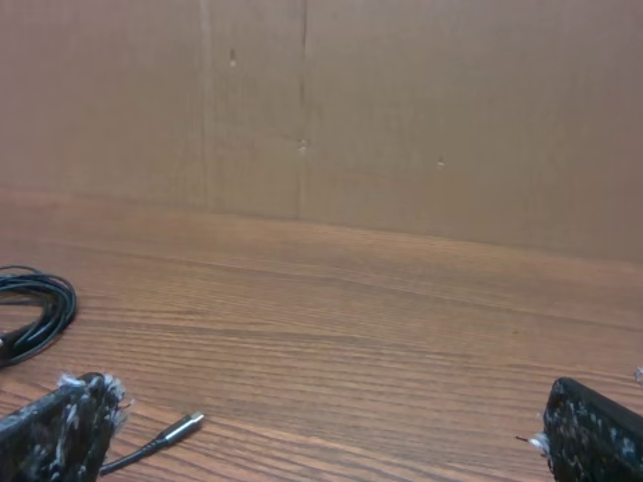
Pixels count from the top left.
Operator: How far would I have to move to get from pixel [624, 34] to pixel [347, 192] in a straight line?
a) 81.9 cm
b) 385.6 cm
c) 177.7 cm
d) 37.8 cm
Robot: d
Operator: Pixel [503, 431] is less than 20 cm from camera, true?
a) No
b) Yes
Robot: a
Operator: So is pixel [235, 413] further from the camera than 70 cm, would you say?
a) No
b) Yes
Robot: a
